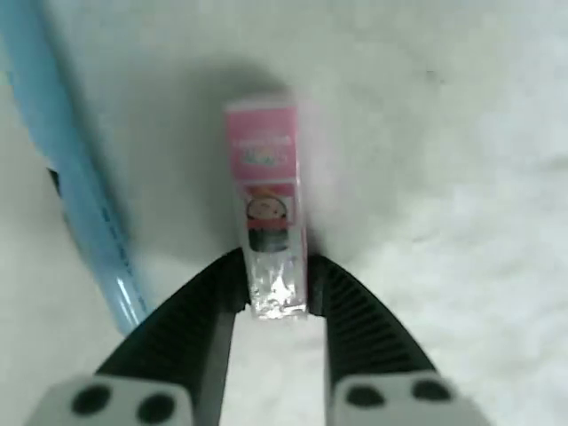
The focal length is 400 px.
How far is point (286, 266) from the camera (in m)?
0.117
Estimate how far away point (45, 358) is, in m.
0.151
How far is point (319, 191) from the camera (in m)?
0.121
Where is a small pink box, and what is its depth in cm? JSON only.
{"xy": [264, 169], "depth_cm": 10.2}
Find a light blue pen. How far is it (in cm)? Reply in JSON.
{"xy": [72, 169], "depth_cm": 11.9}
